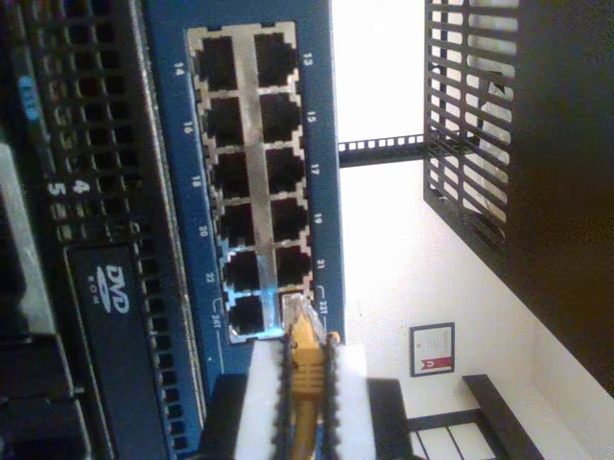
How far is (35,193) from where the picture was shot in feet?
0.445

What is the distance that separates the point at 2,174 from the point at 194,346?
0.068 meters

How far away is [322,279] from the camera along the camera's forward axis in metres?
0.169

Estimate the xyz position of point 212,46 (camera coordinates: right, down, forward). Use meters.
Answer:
(-0.024, -0.043, 0.140)

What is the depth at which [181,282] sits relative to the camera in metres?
0.156

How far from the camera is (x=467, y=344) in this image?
494.0 cm

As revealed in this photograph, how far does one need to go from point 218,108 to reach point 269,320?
0.063 metres

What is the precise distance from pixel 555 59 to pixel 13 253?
29.8 cm

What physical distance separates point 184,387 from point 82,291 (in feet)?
0.130

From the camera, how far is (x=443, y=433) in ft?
16.229

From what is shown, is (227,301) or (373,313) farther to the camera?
(373,313)

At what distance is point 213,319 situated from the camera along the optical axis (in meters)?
0.167

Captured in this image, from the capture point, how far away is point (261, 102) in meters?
0.147

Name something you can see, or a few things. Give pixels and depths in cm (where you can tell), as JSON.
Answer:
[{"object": "cable", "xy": [305, 369]}, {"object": "blue switch", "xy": [177, 191], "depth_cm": 15.1}]

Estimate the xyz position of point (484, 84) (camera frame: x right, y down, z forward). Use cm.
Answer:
(12.6, -10.6, 43.5)

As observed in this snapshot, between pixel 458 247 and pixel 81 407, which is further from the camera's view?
pixel 458 247

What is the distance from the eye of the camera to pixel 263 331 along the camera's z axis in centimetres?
17.3

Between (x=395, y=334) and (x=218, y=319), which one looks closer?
(x=218, y=319)
